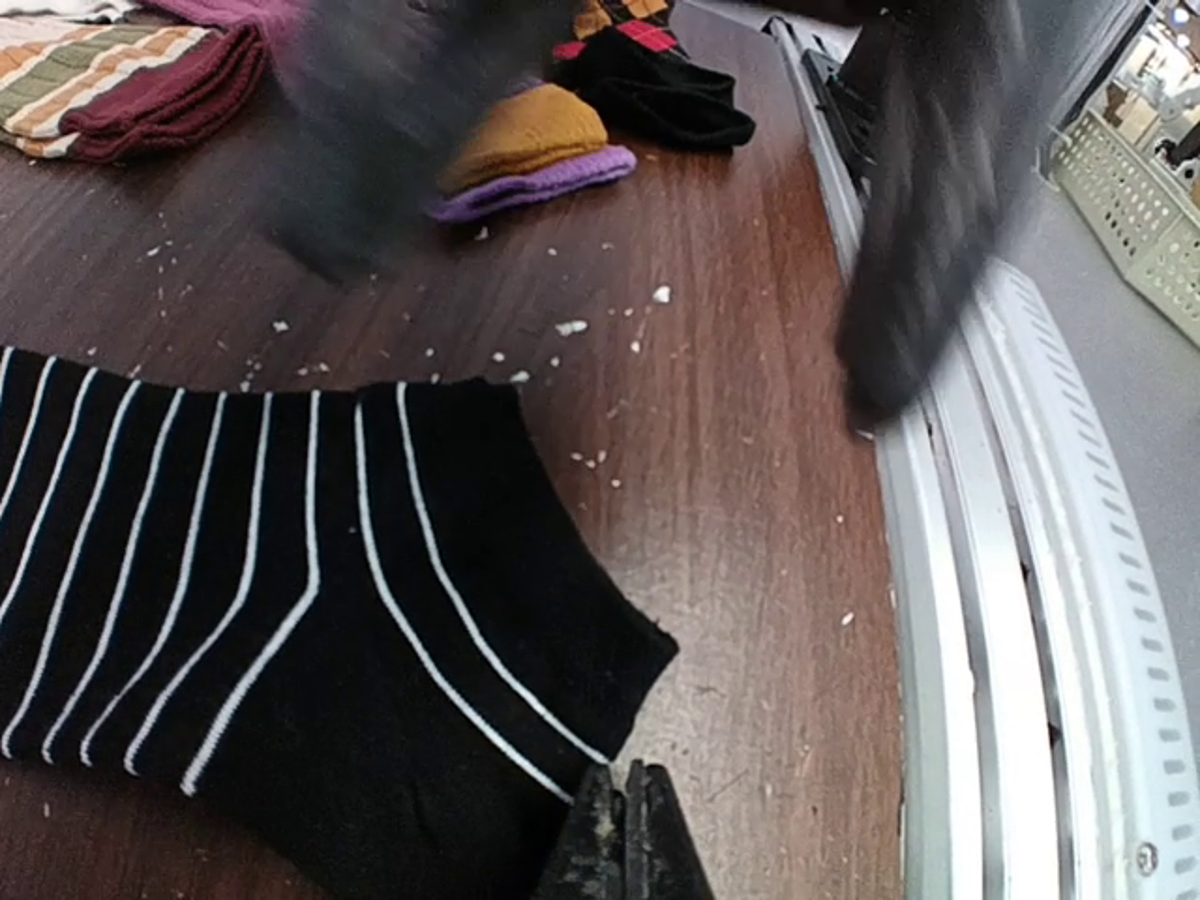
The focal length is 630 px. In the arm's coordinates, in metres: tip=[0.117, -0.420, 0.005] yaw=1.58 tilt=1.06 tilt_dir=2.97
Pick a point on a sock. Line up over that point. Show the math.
Sock: at (672, 102)
Going straight down, the gripper lands at: (613, 792)
Error right in the image ≈ 0.017 m
Error up in the image ≈ 0.230 m
Image right, in the arm's axes = (cos(yaw), sin(yaw)) = (cos(1.58), sin(1.58)) = (-0.009, 1.000)
Image up, in the arm's axes = (-sin(yaw), cos(yaw)) = (-1.000, -0.009)
Move = error right × image right + error up × image up = 0.017 × (-0.009, 1.000) + 0.230 × (-1.000, -0.009) = (-0.230, 0.015) m
Target = tip + move = (0.117, -0.420) + (-0.230, 0.015) = (-0.113, -0.405) m
Distance to move = √((-0.230)² + 0.015²) = 0.230 m
Lined up before moving (within 0.02 m)? 0.230 ≥ 0.02, so no
